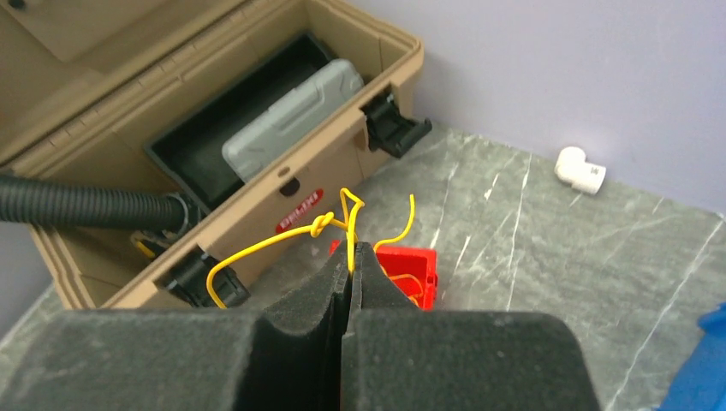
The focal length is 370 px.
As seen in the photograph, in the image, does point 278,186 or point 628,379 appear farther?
point 628,379

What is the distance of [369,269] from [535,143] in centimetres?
49.4

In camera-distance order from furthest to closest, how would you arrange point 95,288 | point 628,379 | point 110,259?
point 110,259, point 628,379, point 95,288

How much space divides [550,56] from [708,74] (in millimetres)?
145

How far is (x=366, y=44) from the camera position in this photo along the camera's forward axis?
0.481 m

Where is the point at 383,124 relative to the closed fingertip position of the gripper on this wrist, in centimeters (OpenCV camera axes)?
(2.1, -11.0, 27.8)

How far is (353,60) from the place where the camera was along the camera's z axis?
527mm

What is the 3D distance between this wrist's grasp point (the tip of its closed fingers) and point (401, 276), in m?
0.274

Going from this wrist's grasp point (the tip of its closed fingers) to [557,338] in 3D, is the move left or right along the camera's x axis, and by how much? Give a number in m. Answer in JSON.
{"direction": "right", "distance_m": 0.022}

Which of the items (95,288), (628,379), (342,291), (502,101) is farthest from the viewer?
(502,101)

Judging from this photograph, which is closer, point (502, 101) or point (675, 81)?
point (675, 81)

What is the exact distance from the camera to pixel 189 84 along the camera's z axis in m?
0.470

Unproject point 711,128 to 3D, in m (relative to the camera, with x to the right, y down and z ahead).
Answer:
(0.365, -0.081, 0.392)

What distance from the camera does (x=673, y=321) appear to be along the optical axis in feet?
1.363

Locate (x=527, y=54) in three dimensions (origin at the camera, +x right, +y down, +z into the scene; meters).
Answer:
(0.186, -0.176, 0.434)

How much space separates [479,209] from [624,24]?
0.257m

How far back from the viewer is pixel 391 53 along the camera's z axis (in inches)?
18.09

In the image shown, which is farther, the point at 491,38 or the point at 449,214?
the point at 449,214

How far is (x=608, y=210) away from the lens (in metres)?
0.486

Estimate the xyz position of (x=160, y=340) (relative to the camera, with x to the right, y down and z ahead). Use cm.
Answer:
(-1.8, 1.2, 3.2)

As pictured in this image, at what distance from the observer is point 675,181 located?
1.523ft

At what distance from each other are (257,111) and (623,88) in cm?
45.1

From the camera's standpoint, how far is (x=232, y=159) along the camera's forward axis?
42.2 centimetres

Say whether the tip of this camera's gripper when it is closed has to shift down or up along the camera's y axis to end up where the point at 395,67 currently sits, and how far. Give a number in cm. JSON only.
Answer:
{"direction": "up", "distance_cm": 16.9}

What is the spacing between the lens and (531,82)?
46.0 centimetres

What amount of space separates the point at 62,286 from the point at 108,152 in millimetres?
181

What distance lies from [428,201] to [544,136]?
18.3 centimetres
